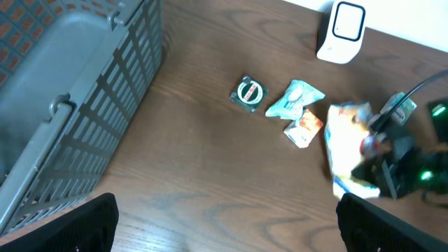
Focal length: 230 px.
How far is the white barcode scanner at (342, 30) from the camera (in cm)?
53.0
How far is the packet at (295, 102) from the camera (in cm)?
51.8
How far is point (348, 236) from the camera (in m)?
0.085
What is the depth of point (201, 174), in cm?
46.1
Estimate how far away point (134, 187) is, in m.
0.437
